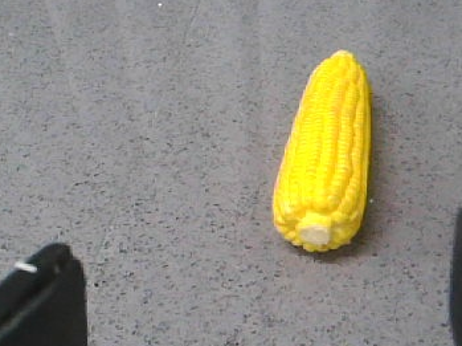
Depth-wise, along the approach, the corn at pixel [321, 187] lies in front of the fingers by 0.207 metres.
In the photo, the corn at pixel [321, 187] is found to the right of the gripper.
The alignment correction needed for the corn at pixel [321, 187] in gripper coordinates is 0.028 metres right and 0.088 metres down.
